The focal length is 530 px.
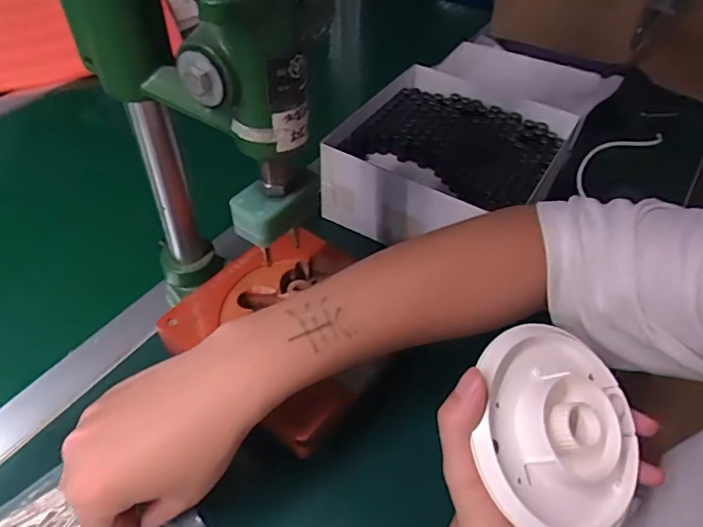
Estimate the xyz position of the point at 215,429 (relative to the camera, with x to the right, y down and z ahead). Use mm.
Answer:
(-73, 89, 285)

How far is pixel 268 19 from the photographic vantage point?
253 millimetres

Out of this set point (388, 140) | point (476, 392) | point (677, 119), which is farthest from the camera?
point (677, 119)

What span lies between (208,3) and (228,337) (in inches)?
6.65

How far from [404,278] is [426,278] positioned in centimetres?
1.3

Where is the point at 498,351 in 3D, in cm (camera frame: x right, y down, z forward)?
(8.8, 5.3, 31.9)

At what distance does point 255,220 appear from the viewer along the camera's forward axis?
1.098ft

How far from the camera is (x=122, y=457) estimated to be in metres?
0.27

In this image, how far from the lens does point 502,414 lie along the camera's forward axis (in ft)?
1.02

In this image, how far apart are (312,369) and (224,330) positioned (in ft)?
0.18

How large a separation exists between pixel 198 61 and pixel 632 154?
1.888 feet

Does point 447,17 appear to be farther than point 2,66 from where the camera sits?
Yes

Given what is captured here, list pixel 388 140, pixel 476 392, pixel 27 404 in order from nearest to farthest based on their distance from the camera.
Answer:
pixel 476 392 → pixel 27 404 → pixel 388 140

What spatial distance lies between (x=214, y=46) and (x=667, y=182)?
656 mm

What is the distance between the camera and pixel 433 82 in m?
0.64

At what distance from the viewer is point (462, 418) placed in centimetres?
28.8

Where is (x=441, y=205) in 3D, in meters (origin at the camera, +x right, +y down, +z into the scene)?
(0.081, -0.052, 0.475)

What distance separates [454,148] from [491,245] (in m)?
0.25

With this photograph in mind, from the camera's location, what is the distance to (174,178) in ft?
1.31

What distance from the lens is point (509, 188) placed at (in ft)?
1.70

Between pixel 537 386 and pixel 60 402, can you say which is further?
pixel 60 402

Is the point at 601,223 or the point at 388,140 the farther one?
the point at 388,140

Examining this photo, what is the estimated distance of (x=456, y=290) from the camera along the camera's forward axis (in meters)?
0.32
